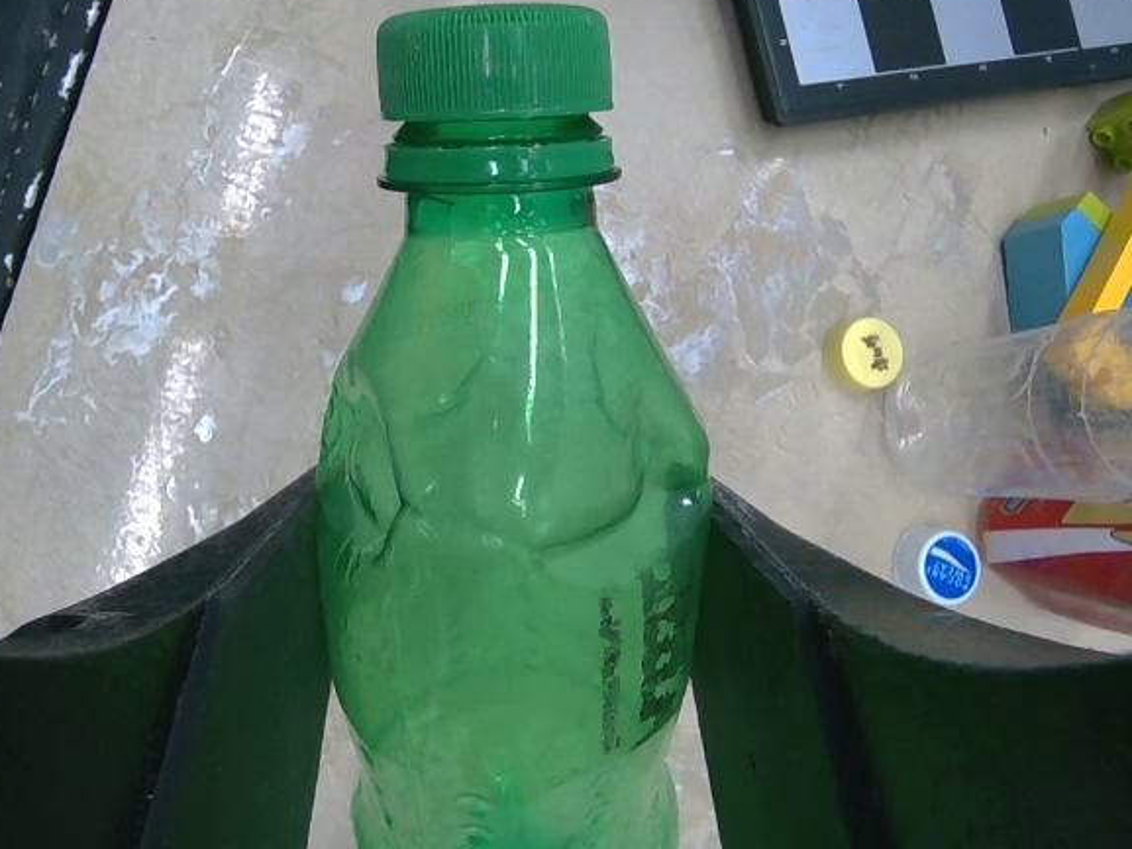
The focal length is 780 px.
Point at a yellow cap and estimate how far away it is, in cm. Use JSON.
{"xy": [864, 353], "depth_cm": 30.9}
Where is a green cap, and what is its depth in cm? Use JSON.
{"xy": [462, 63], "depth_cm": 8.6}
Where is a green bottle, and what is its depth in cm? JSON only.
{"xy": [514, 465], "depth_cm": 9.4}
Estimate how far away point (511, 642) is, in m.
0.10
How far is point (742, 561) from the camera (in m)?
0.10
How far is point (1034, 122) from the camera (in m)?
0.35
